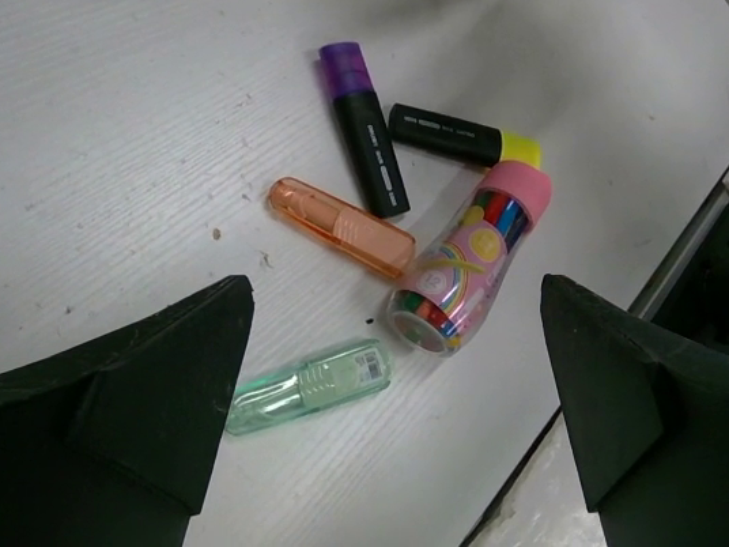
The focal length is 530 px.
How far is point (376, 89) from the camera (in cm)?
33.0
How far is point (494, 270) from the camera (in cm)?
28.4
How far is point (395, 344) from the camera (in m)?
0.294
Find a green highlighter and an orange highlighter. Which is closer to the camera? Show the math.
Green highlighter: at (308, 385), depth ~ 25.5 cm
Orange highlighter: at (340, 225), depth ~ 28.3 cm
Comparison: 25.5 < 28.3
Answer: green highlighter
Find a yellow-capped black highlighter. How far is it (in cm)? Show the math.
Location: (464, 142)
Edges: (460, 161), (470, 122)
Size in the image = sqrt((470 - 460)**2 + (161 - 122)**2) = 40 px
True size ~ 2.6 cm
Depth = focal length * true size / size in the image = 530 * 2.6 / 40 = 34.5 cm
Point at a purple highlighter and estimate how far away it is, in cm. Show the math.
Location: (362, 124)
Edges: (335, 44), (392, 217)
Size in the image = sqrt((392 - 335)**2 + (217 - 44)**2) = 182 px
True size ~ 10.6 cm
Depth = focal length * true size / size in the image = 530 * 10.6 / 182 = 30.9 cm
